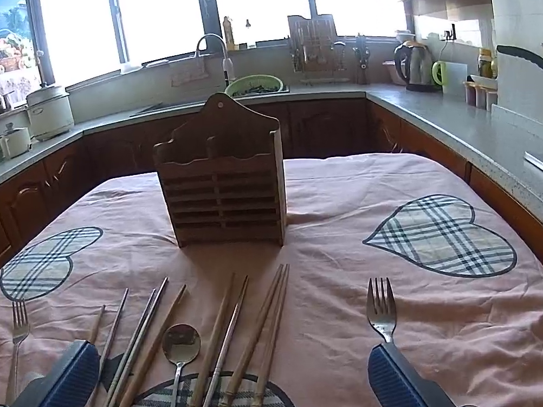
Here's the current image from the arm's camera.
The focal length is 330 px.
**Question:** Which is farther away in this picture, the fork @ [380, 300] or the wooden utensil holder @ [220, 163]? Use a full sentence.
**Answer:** From the camera's viewpoint, the farther of the fork @ [380, 300] and the wooden utensil holder @ [220, 163] is the wooden utensil holder.

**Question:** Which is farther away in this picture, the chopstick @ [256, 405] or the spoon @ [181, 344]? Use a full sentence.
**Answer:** From the camera's viewpoint, the farther of the chopstick @ [256, 405] and the spoon @ [181, 344] is the spoon.

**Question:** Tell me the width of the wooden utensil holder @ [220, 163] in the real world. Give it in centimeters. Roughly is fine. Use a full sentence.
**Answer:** The true width of the wooden utensil holder @ [220, 163] is 15 centimeters.

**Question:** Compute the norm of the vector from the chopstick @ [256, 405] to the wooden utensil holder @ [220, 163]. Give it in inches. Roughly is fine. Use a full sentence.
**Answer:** From the chopstick @ [256, 405] to the wooden utensil holder @ [220, 163] it is 10 inches.

